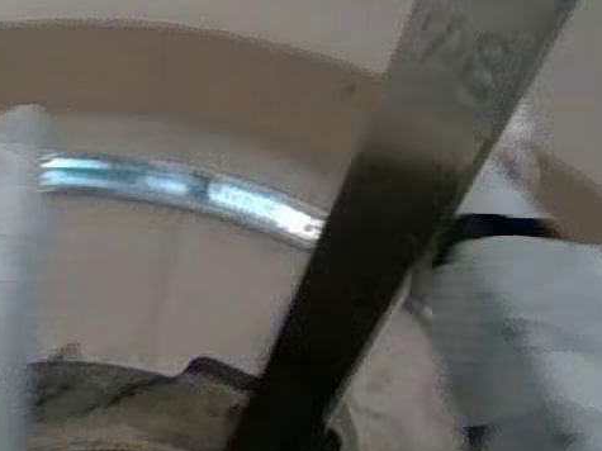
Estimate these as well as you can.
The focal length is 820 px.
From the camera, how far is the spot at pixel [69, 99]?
Approximately 0.170 metres.
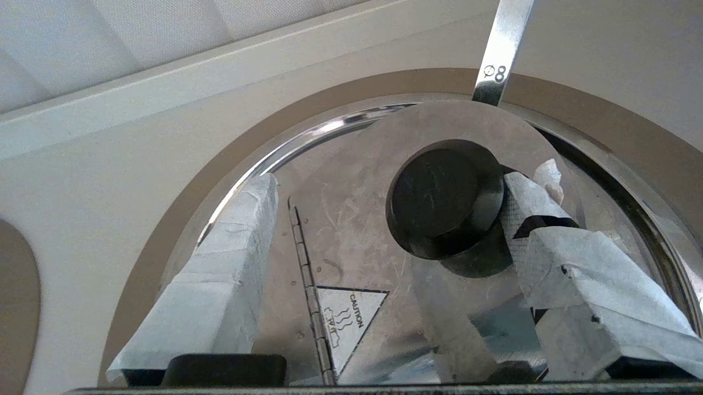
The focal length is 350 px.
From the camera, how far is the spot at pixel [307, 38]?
Approximately 0.273 metres.
